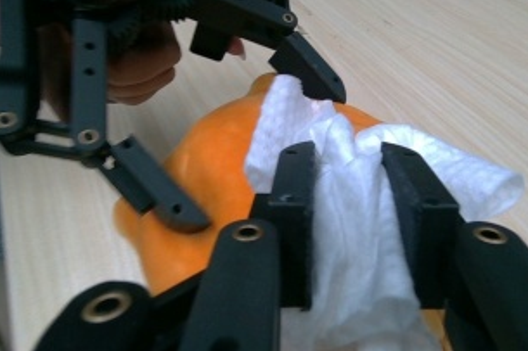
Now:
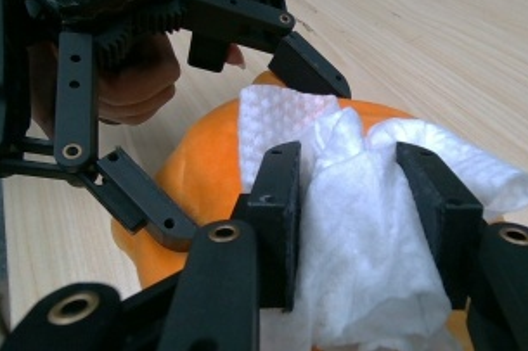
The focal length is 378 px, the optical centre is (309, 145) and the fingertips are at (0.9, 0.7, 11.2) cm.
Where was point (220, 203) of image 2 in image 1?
[225, 196]
